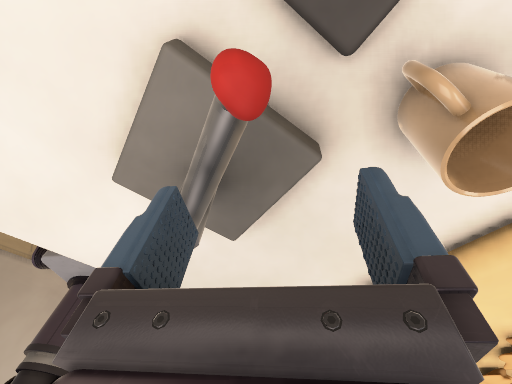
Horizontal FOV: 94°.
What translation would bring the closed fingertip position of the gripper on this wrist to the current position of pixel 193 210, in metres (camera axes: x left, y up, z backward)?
(0.050, -0.006, -0.038)

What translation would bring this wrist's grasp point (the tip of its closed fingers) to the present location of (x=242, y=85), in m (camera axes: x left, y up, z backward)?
(0.012, 0.048, 0.038)

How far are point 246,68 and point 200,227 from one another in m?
0.149

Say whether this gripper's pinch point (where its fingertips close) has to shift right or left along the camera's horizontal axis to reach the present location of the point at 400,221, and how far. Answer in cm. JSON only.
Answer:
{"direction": "right", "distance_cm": 4.3}

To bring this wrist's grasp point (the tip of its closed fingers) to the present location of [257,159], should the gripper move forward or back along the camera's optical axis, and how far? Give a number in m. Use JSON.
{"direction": "forward", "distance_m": 0.125}

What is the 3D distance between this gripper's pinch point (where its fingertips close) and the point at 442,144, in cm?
14.1

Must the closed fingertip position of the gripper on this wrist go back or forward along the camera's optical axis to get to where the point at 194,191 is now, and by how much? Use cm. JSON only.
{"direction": "forward", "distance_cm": 2.6}

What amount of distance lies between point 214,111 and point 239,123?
0.014 meters

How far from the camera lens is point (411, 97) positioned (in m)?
0.221

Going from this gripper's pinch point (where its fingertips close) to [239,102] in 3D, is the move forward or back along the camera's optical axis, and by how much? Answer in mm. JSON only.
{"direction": "back", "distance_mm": 35}

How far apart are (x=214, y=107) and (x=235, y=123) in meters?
0.013

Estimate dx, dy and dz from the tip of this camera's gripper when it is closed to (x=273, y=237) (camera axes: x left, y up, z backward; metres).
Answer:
(-0.022, -0.066, -0.255)

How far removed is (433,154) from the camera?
18.5 cm

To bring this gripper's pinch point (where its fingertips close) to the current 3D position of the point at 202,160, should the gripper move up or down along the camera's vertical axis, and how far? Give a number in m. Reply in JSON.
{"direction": "up", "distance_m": 0.026}

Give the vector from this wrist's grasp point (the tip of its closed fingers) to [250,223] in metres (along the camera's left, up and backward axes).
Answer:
(0.014, -0.035, -0.188)

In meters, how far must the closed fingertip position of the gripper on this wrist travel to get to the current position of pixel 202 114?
0.139

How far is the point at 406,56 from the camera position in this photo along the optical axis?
216mm

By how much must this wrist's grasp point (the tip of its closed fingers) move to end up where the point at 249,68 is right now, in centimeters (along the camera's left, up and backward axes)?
(0.9, 5.4, 3.9)

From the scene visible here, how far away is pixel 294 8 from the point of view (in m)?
0.187

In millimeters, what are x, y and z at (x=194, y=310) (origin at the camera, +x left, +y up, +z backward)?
(16, -31, -64)
